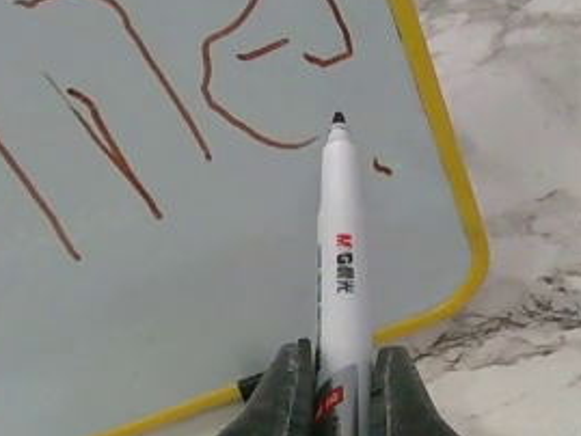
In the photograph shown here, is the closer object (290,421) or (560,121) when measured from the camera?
(290,421)

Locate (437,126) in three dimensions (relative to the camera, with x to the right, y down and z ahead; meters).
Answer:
(0.040, -0.025, 0.227)

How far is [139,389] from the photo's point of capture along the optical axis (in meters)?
0.277

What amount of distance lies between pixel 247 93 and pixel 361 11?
3.5 cm

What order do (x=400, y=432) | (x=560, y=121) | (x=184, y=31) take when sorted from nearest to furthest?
(x=400, y=432) < (x=184, y=31) < (x=560, y=121)

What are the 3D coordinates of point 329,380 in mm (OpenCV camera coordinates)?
(6, 25, 129)

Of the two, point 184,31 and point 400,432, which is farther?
point 184,31

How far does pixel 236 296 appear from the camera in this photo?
0.257 meters

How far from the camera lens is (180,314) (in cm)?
25.9

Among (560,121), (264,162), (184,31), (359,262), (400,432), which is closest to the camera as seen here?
(400,432)

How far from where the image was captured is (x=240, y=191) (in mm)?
234

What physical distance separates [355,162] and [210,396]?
13.0 cm

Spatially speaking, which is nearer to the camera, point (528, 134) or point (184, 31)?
point (184, 31)

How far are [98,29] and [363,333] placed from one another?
106 millimetres

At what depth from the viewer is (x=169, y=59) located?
8.28 inches

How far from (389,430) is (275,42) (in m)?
0.128

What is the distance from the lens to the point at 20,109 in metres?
0.215

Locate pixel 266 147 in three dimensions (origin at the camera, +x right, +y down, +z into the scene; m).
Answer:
(-0.006, -0.018, 0.227)

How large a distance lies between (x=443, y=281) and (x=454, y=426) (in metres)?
0.053

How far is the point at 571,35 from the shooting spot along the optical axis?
0.328m

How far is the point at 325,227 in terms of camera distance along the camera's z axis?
0.165 m

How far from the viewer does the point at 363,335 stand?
0.140 meters
